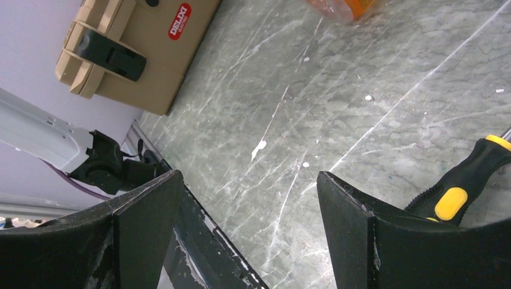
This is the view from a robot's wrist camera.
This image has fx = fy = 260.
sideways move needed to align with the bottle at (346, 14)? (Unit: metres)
Right by 0.104 m
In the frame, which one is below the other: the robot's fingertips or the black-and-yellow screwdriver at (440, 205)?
The black-and-yellow screwdriver at (440, 205)
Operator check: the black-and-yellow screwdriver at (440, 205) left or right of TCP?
Right
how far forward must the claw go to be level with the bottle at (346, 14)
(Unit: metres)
0.224 m
